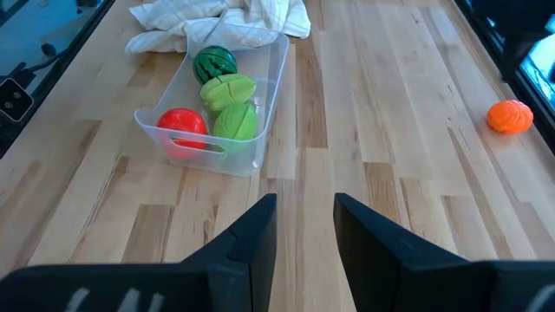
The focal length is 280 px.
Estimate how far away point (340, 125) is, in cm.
39.8
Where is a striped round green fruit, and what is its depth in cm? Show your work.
Location: (214, 63)
Edges: (194, 69), (232, 56)
Apparent size = √((232 - 194)² + (69 - 56)²) = 40 px
True size ≈ 5.6 cm
Distance = focal length · true size / apparent size = 280 · 5.6 / 40 = 39.2 cm
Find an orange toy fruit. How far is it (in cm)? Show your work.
Location: (509, 113)
Edges: (510, 100), (510, 133)
Apparent size = 133 - 100 = 33 px
True size ≈ 4.8 cm
Distance = focal length · true size / apparent size = 280 · 4.8 / 33 = 40.7 cm
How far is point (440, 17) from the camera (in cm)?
58.1
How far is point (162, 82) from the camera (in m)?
0.426
